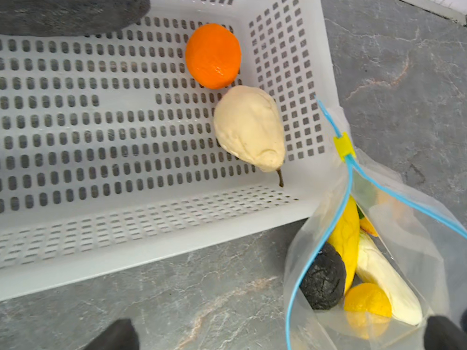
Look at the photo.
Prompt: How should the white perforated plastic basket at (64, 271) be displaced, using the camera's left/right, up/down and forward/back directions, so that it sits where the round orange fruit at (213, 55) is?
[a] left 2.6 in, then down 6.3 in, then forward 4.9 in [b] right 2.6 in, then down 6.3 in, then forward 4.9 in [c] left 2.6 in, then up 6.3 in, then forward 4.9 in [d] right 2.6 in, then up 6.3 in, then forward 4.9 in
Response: [d] right 2.6 in, then up 6.3 in, then forward 4.9 in

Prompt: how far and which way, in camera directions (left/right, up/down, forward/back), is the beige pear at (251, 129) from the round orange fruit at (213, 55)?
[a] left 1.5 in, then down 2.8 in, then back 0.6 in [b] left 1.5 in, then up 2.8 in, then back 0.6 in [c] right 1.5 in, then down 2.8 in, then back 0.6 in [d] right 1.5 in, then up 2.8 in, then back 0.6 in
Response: [c] right 1.5 in, then down 2.8 in, then back 0.6 in

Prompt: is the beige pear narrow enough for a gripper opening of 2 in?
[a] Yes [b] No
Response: [b] No

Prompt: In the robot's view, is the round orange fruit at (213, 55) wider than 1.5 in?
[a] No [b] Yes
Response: [b] Yes

